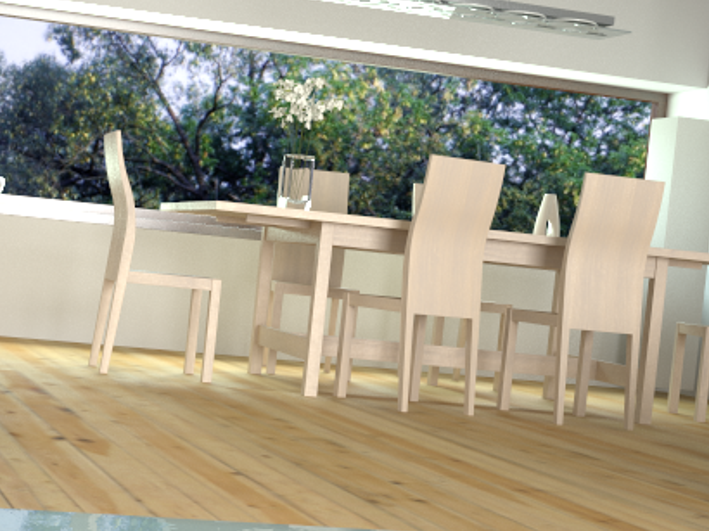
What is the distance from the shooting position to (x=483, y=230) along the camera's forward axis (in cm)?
630

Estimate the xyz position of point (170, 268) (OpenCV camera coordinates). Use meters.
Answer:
(-0.99, 0.02, 8.19)

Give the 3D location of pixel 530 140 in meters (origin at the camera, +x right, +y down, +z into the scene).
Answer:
(1.03, -0.74, 9.38)

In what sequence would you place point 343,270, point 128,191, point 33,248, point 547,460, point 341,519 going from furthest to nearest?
point 343,270
point 33,248
point 128,191
point 547,460
point 341,519

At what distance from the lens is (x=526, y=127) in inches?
369

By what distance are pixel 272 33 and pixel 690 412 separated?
9.80ft

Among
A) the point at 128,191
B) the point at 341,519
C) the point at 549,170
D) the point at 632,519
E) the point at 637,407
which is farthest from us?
the point at 549,170

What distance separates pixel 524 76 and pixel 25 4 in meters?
3.02

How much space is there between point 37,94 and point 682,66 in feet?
12.3

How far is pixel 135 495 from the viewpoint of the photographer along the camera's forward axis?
3352 millimetres

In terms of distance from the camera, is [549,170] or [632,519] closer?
[632,519]

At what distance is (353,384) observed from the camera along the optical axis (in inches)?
284

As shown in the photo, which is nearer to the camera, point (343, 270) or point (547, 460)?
point (547, 460)

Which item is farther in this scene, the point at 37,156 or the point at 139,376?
the point at 37,156

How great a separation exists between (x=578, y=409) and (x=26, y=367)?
2.40 m

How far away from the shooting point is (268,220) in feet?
21.1

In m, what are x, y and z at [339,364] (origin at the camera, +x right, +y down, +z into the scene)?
(-0.06, 0.41, 6.46)

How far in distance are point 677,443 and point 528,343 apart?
2.91m

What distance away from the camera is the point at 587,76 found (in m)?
9.21

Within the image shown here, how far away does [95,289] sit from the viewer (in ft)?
26.4

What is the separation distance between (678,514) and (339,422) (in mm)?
1598

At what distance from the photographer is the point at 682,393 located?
9.21 metres

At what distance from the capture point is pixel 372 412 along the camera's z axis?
5934 mm
